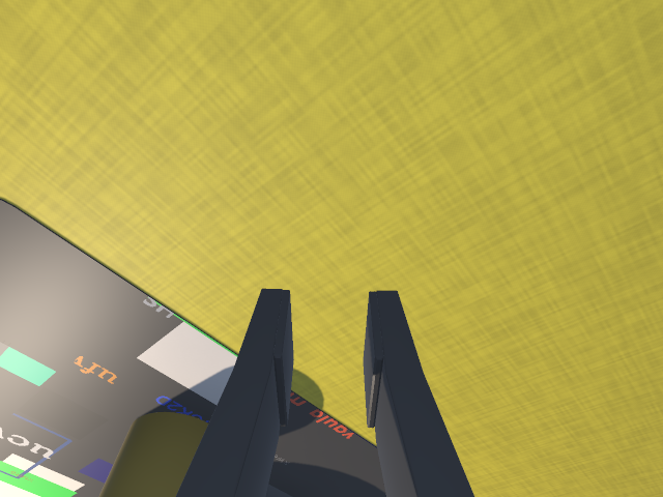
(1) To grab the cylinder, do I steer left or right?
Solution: Left
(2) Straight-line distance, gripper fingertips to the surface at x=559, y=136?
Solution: 3.3 in
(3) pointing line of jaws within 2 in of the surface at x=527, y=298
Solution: No
